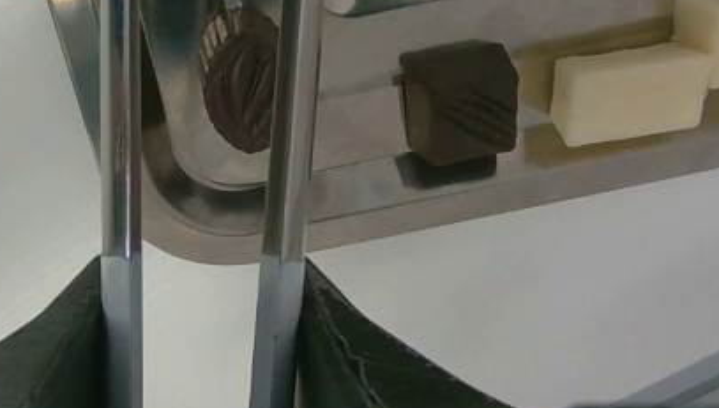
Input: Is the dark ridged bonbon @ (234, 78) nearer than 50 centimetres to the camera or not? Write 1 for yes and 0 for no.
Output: 1
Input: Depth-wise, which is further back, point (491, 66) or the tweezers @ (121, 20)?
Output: point (491, 66)
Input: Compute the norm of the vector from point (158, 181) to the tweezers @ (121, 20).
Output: roughly 8.7 centimetres
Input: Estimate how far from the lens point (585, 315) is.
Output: roughly 27.2 centimetres
